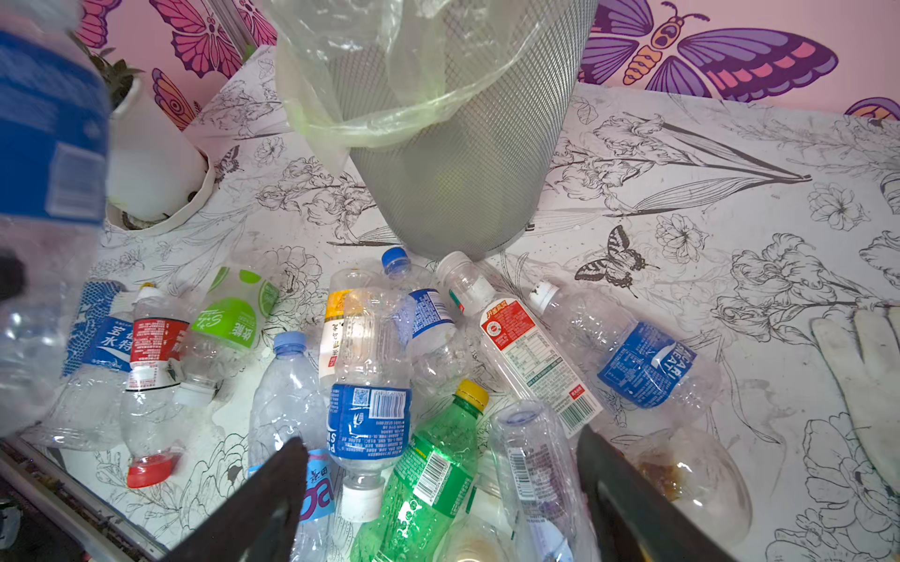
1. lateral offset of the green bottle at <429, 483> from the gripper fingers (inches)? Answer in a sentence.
The left-right offset of the green bottle at <429, 483> with respect to the end effector is 0.4 in left.
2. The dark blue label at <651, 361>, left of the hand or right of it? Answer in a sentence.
To center on the dark blue label at <651, 361>, the arm must translate right.
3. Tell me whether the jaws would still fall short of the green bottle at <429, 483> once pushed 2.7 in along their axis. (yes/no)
Yes.
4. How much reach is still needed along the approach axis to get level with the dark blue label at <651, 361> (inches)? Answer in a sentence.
In the gripper's forward direction, the gap from the tips to the dark blue label at <651, 361> measures 5.7 in.
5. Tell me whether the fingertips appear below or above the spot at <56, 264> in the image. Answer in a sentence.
In the image, the fingertips are below the spot at <56, 264>.
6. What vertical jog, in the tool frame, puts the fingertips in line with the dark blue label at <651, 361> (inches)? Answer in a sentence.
In the tool frame, the vertical correction needed to align with the dark blue label at <651, 361> is 3.5 in down.
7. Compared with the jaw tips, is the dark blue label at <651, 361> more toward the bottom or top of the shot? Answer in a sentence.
The dark blue label at <651, 361> is closer to the top edge than the jaw tips.
